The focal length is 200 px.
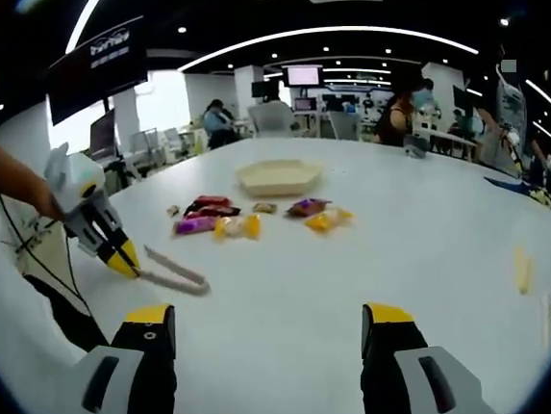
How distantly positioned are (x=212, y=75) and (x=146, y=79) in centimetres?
609.4

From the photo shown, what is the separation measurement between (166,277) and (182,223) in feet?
0.371

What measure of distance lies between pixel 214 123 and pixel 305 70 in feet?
5.001

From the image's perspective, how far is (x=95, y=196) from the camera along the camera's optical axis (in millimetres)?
201

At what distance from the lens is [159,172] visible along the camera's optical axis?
75.2 centimetres

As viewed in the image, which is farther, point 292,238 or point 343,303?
point 292,238

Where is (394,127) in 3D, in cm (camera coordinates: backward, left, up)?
(-86.7, -61.9, 41.4)

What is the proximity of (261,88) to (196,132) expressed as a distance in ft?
5.209

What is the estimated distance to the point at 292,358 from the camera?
0.137 metres

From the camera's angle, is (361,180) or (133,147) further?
(133,147)

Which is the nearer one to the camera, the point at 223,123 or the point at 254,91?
the point at 223,123

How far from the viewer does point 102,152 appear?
2.279ft

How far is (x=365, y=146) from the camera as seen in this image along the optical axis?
2.842ft

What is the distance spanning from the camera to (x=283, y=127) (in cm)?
197.0

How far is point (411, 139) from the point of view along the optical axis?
711 mm

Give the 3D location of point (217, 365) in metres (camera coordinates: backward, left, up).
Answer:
(-0.131, 0.049, -0.137)

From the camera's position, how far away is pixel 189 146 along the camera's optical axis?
4188mm

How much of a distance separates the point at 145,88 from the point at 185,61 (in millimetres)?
1262

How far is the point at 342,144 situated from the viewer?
0.920 meters

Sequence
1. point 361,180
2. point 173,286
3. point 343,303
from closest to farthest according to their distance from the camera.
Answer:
point 343,303
point 173,286
point 361,180

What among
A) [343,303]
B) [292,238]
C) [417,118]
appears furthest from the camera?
[417,118]

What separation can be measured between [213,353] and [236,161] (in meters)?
0.692

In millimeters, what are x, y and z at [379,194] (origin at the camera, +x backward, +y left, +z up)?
(-405, -228, 29)
